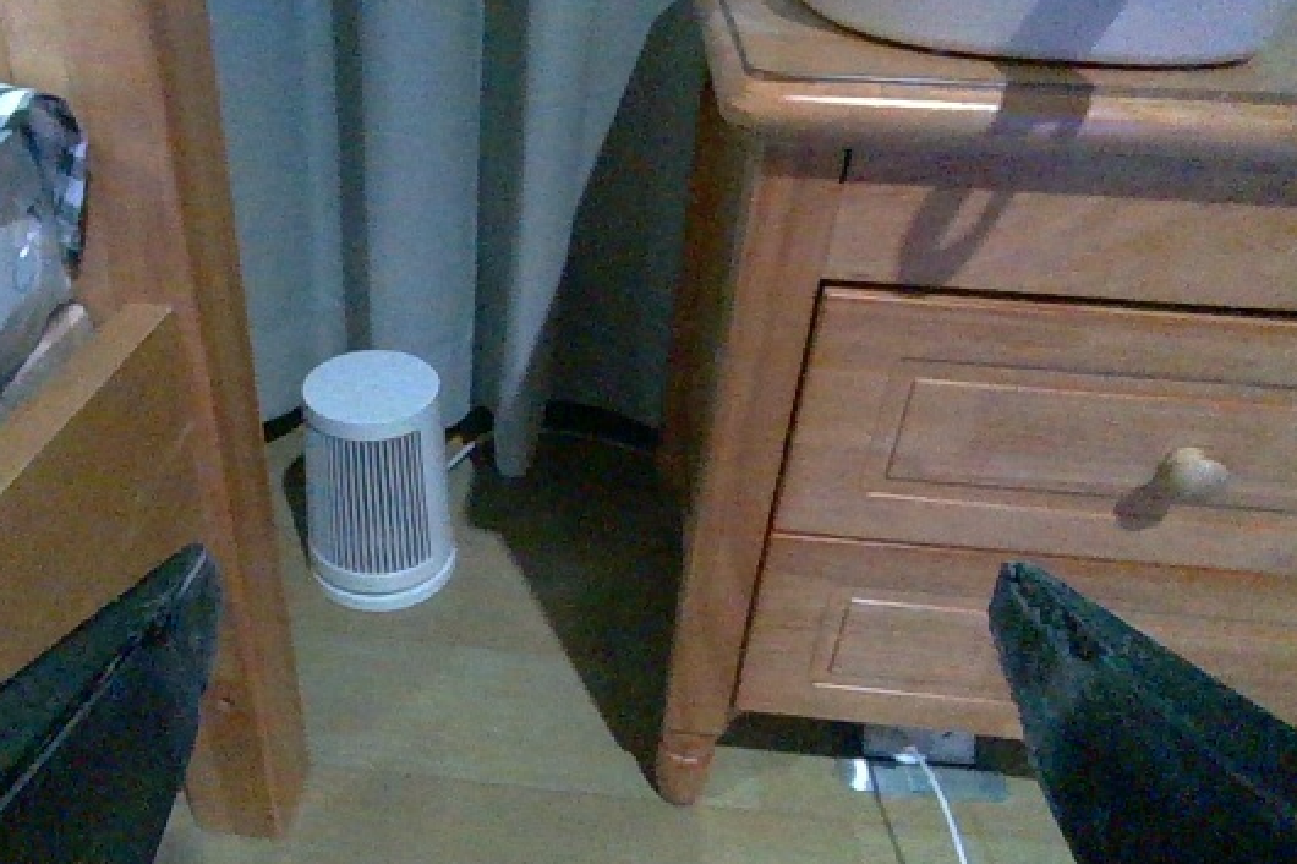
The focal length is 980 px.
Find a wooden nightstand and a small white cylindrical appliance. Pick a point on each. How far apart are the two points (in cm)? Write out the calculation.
Wooden nightstand: pixel (989, 309), depth: about 43.4 cm
Small white cylindrical appliance: pixel (380, 532), depth: about 81.3 cm
Gap across the image: about 36.0 cm
Depth gap = 81.3 - 43.4 = 37.9 cm
Distance = sqrt(gap across the image^2 + depth gap^2) = sqrt(36.0^2 + 37.9^2) = 52.3 cm
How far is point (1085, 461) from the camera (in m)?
0.48
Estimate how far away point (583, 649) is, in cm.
79.6
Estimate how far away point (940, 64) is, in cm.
41.6
